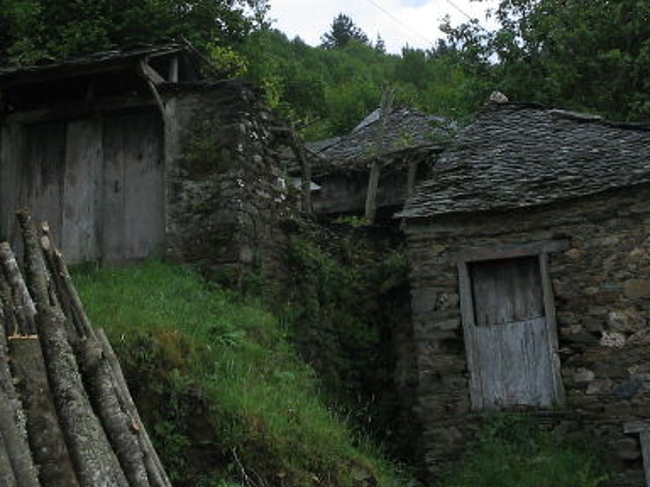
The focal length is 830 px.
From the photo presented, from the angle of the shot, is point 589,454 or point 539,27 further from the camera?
point 539,27

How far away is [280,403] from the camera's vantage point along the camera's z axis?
7.32m

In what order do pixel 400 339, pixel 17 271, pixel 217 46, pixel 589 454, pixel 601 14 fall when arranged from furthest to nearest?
pixel 217 46
pixel 601 14
pixel 400 339
pixel 589 454
pixel 17 271

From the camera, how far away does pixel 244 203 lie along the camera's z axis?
33.5 feet

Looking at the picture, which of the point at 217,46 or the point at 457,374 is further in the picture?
the point at 217,46

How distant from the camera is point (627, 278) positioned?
30.4 feet

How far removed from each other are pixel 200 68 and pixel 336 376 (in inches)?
189

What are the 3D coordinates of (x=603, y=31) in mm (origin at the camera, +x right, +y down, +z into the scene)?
(5102, -3892, 14925)

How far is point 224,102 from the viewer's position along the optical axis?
1060cm

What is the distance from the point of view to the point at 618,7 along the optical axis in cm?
1451

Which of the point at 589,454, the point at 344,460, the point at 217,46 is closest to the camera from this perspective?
the point at 344,460

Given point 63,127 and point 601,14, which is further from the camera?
point 601,14

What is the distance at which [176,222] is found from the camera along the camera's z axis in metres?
10.3

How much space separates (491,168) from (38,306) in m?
6.92

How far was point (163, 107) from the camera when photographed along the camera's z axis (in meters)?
10.6

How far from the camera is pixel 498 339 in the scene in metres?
9.80

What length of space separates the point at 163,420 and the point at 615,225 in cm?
563

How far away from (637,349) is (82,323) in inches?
240

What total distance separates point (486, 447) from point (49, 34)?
42.4 ft

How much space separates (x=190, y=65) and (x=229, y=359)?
17.1 ft

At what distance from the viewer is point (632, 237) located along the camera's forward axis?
30.6 ft

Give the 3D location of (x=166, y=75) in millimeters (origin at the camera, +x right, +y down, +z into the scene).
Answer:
(-2172, -2313, 11321)

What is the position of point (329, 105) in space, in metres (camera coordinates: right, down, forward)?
(0.16, -5.10, 30.38)
